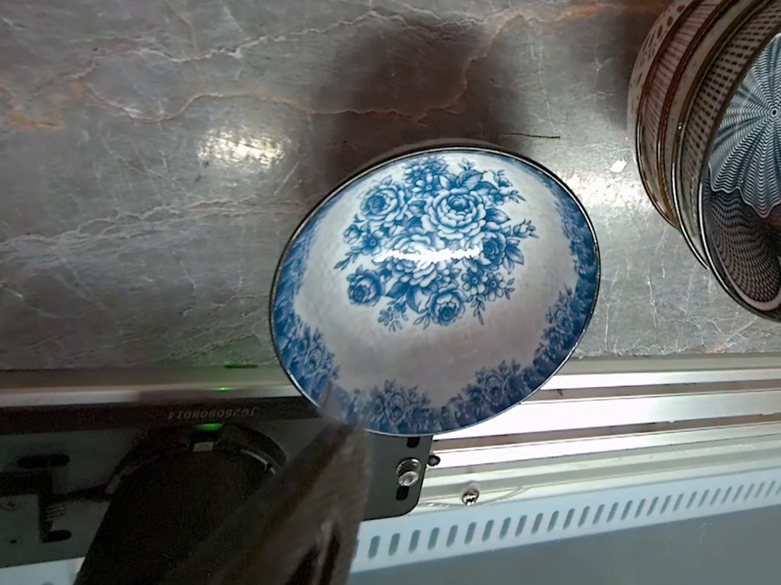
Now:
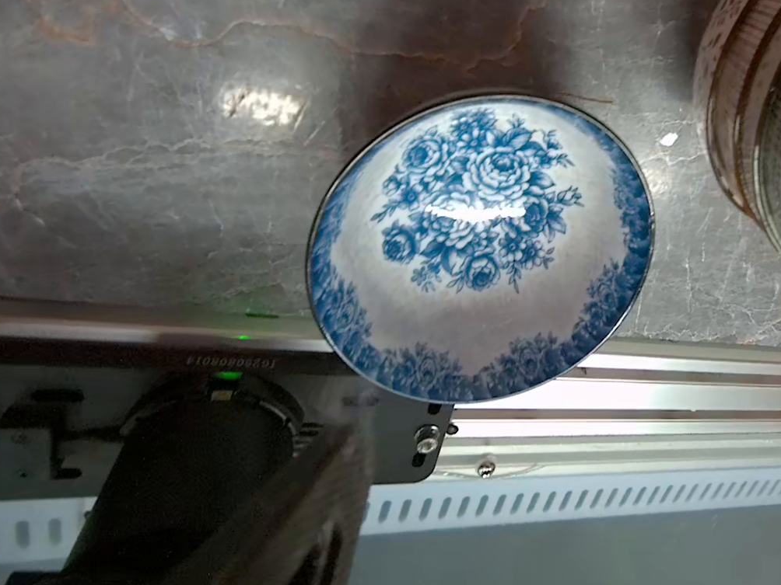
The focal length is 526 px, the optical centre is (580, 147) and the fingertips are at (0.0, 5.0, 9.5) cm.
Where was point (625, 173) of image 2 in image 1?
[566, 206]
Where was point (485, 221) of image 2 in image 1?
[446, 259]
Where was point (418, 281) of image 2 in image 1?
[385, 321]
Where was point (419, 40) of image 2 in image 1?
[371, 97]
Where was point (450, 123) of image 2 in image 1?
[403, 172]
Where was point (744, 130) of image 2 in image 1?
[664, 161]
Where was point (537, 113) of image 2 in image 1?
[483, 157]
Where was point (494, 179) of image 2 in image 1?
[452, 219]
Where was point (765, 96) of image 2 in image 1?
[676, 131]
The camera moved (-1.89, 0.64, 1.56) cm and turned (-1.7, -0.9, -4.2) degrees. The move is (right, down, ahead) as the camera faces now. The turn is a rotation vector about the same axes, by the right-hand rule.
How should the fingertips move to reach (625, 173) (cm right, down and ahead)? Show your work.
In image 1: (566, 206)
Lens distortion: small
Without the rotation = (566, 206) rotated by (1.7, 0.9, 4.2) degrees = (571, 189)
Parallax in x = 571 - 625 = -54 px
Pixels from centre = 571 - 580 = -9 px
Depth = (focal length * move right - pixels from centre * move ahead) / parallax = (526 * (-1.89) - (-9) * 1.56) / (-54) = (-994.14 - (-14.04)) / (-54) = -980.1 / (-54) = 18.2 cm
Right of the camera = (x - centre x) * depth / focal length = (625 - 580) * 18.2 / 526 = 1.6 cm
Down from the camera = (y - centre y) * depth / focal length = (173 - 147) * 18.2 / 526 = 0.9 cm
Offset = (right, down, depth) - fingertips = (1.6, 0.9, 18.2) - (0.0, 5.0, 9.5) = (1.6, -4.1, 8.7) cm
Would the fingertips close on that exact spot? no
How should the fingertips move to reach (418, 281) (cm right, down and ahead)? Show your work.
In image 1: (385, 321)
Lens distortion: small
Without the rotation = (385, 321) rotated by (1.7, 0.9, 4.2) degrees = (385, 289)
Parallax in x = 385 - 418 = -33 px
Pixels from centre = 385 - 580 = -195 px
Depth = (focal length * move right - pixels from centre * move ahead) / parallax = (526 * (-1.89) - (-195) * 1.56) / (-33) = (-994.14 - (-304.2)) / (-33) = -689.94 / (-33) = 20.9 cm
Right of the camera ≈ -6.5 cm
Down from the camera ≈ 5.0 cm
Offset = (right, down, depth) - fingertips = (-6.5, 5.0, 20.9) - (0.0, 5.0, 9.5) = (-6.5, 0.0, 11.4) cm
Would the fingertips close on that exact spot? no
